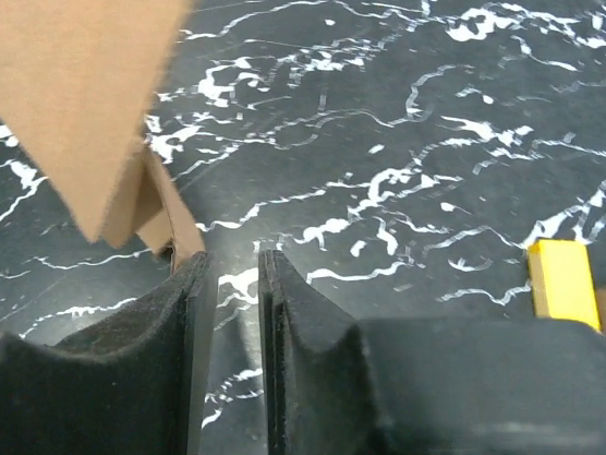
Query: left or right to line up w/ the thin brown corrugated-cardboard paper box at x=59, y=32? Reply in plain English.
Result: Should be left.
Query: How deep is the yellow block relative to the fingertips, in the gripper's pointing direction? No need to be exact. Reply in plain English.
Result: Roughly 2 inches.
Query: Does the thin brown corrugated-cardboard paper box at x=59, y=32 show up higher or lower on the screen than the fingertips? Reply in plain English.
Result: The thin brown corrugated-cardboard paper box at x=59, y=32 is higher in the picture.
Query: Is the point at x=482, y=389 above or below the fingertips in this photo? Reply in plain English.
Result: The point at x=482, y=389 appears below the fingertips in the photo.
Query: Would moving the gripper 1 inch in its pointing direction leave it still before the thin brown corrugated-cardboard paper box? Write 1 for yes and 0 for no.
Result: 0
